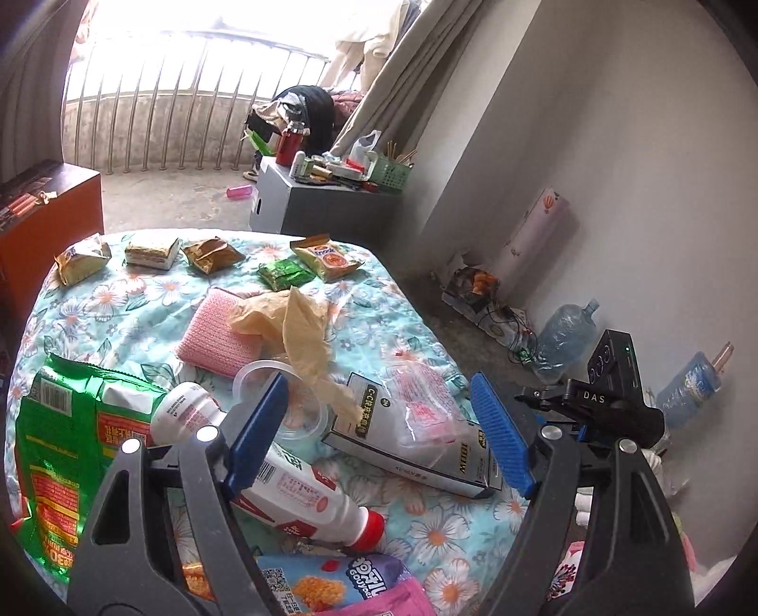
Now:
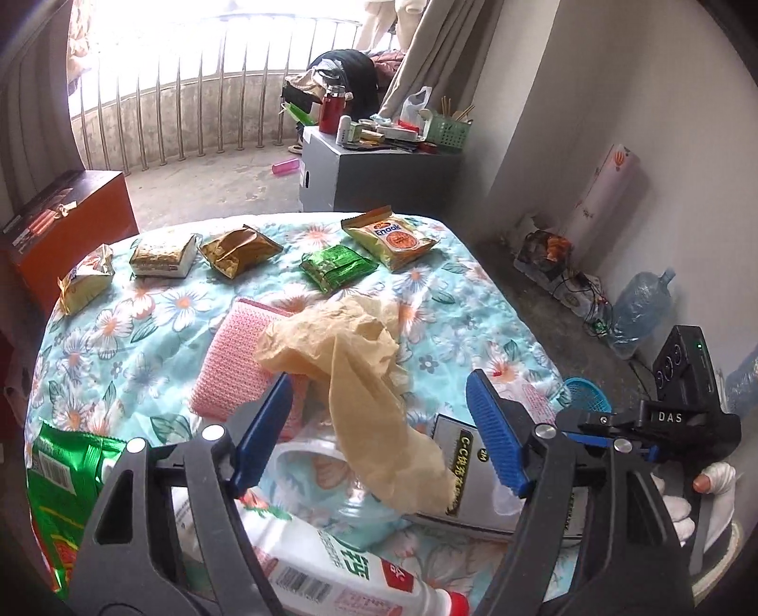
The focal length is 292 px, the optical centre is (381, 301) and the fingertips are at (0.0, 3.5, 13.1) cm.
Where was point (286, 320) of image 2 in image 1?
[252, 298]
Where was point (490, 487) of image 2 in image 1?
[392, 425]
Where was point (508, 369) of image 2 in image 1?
[410, 355]
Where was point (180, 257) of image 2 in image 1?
[168, 253]
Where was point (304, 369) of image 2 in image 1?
[262, 330]
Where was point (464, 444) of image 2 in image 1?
[370, 393]
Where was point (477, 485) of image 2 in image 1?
[381, 421]
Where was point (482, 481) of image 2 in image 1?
[386, 419]
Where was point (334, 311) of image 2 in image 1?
[285, 294]
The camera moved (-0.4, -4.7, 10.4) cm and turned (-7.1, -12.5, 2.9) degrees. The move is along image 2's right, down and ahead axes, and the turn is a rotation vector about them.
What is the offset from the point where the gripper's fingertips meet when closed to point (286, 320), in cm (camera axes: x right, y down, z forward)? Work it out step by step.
Same point in image 1: (252, 298)
Lens distortion: small
With the camera's turn undone = (252, 298) rotated by (7.1, 12.5, -2.9) degrees = (321, 268)
Parallax in y = 268 - 320 = -52 px
Pixels from centre = 268 - 301 = -33 px
Depth = (focal length · move down - pixels from centre · move ahead) / parallax = (292 · (-4.7) - (-33) · 10.4) / (-52) = (-1372.4 - (-343.2)) / (-52) = -1029.2 / (-52) = 19.8 cm
Right of the camera ≈ -6.7 cm
Down from the camera ≈ 1.4 cm
Offset = (right, down, depth) - fingertips = (-6.7, 1.4, 19.8) - (0.0, 3.5, 13.1) = (-6.7, -2.1, 6.7) cm
If I closed now, would that point be between the fingertips? no
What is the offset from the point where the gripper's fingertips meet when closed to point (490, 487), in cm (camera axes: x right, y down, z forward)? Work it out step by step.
Same point in image 1: (392, 425)
Lens distortion: too large to triangulate
Estimated depth ≈ 16.3 cm
Right of the camera ≈ 7.6 cm
Down from the camera ≈ 13.1 cm
Offset = (right, down, depth) - fingertips = (7.6, 13.1, 16.3) - (0.0, 3.5, 13.1) = (7.6, 9.6, 3.2) cm
If I closed now, would that point be between the fingertips? no
